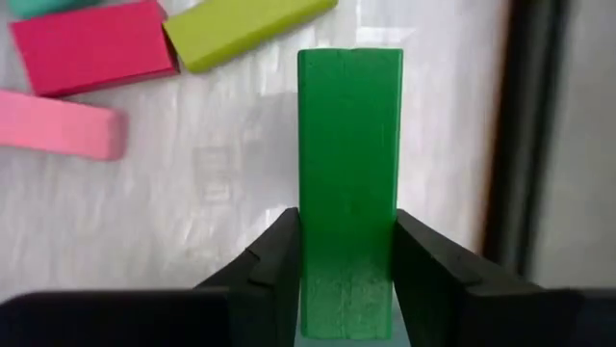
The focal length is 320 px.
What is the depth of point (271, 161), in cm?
16.7
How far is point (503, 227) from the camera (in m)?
0.17
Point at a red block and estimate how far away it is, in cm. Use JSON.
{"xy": [91, 47], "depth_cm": 13.7}
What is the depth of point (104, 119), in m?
0.14
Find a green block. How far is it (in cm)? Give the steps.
Location: (348, 183)
Edges: (299, 194), (396, 194)
Span in pixels = 396 − 299 = 97 px
Physical span ≈ 2.8 cm
Distance from the camera = focal length × physical span ÷ span in pixels = 320 × 2.8 ÷ 97 = 9.2 cm
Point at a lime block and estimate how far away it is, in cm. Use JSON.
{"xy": [244, 28], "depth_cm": 14.0}
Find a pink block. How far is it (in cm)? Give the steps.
Location: (59, 125)
Edges: (57, 153), (65, 101)
Span in pixels = √((65 − 57)² + (153 − 101)²) = 53 px
Physical span ≈ 2.4 cm
Distance from the camera = focal length × physical span ÷ span in pixels = 320 × 2.4 ÷ 53 = 14.5 cm
